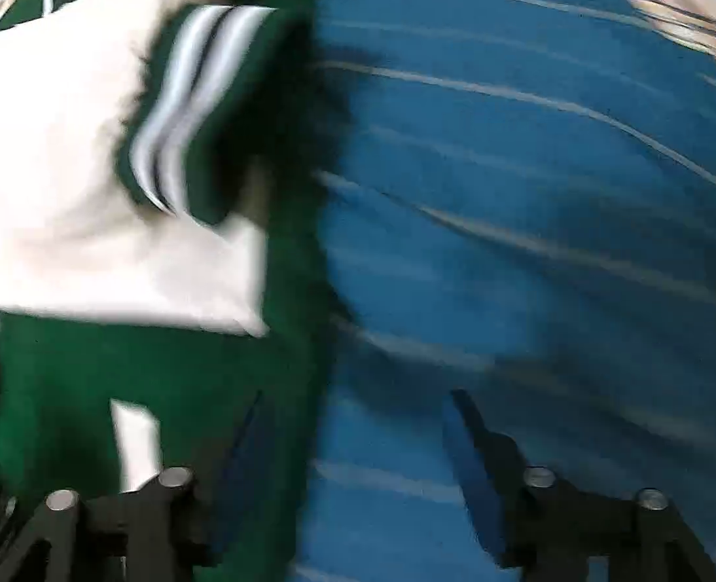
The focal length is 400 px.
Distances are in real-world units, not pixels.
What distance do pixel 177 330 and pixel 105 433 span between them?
0.071m

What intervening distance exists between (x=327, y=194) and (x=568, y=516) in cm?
13.3

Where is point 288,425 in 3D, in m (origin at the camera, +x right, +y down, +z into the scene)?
(-0.026, 0.051, 0.146)

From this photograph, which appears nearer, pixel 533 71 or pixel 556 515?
pixel 556 515

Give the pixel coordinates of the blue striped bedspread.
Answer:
(523,179)

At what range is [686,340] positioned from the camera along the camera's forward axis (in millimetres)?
120

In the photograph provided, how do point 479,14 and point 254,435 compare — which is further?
point 479,14

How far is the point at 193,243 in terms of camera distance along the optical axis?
0.148m

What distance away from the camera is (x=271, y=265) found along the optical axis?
0.483 feet

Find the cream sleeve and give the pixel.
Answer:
(52, 165)

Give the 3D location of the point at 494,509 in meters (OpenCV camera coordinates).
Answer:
(0.027, 0.044, 0.068)

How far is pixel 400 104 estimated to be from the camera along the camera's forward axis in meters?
0.149

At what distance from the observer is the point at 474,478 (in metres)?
0.083

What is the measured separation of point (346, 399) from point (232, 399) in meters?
0.046

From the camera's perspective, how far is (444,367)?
14.1 centimetres

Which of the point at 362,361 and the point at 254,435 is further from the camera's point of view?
the point at 362,361

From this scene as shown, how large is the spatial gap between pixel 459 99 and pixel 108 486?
241 millimetres

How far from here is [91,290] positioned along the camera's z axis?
0.503ft

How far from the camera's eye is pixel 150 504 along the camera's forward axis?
0.210 ft
